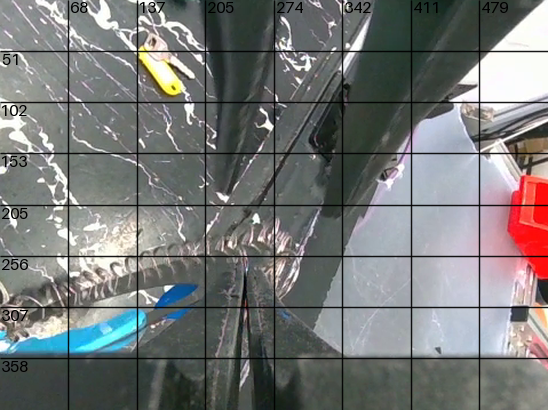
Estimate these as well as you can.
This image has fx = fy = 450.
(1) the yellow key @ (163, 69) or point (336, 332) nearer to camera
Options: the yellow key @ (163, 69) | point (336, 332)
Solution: the yellow key @ (163, 69)
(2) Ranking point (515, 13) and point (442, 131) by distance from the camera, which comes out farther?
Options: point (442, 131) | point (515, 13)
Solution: point (442, 131)
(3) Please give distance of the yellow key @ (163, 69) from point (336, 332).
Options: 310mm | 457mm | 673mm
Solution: 310mm
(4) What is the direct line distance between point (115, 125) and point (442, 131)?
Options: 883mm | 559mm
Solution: 559mm
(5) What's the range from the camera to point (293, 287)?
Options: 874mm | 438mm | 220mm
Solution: 438mm
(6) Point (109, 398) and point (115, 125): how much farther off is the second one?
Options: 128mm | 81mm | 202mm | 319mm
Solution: 319mm
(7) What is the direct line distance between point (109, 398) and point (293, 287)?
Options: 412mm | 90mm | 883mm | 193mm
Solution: 412mm
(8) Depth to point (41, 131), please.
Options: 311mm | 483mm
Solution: 311mm
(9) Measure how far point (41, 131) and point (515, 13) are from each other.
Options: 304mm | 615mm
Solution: 304mm
